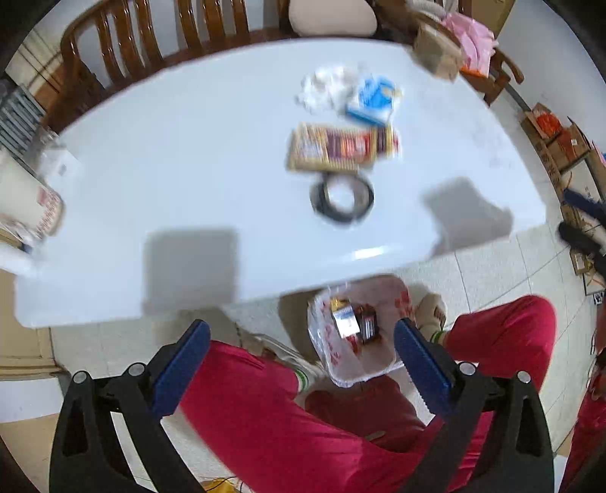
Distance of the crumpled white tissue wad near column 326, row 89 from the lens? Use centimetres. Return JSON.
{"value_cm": 25.2}
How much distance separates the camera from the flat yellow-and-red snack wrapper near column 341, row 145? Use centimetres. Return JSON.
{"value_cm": 22.3}
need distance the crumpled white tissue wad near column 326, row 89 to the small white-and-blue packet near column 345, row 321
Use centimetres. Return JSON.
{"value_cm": 57.0}
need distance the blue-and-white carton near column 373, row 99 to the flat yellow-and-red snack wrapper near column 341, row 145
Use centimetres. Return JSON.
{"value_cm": 10.3}
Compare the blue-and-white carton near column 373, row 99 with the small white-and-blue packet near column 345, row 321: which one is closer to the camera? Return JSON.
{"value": "blue-and-white carton"}
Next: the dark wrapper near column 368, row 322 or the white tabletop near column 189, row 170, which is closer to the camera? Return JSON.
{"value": "white tabletop"}
